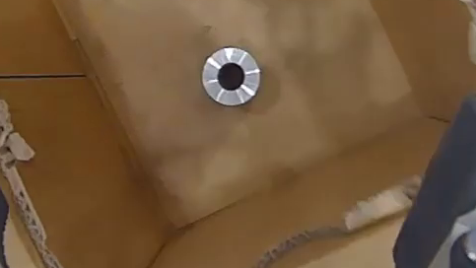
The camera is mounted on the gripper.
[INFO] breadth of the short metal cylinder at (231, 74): 3.9 cm
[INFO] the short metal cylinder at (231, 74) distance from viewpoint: 32.4 cm
